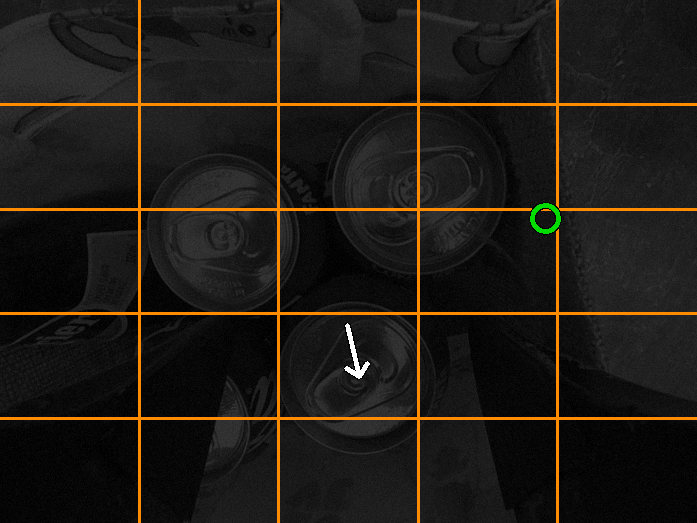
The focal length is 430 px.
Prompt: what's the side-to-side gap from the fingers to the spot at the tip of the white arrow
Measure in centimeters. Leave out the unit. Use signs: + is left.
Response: -0.4

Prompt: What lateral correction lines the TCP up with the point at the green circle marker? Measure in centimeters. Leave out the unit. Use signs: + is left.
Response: -5.1

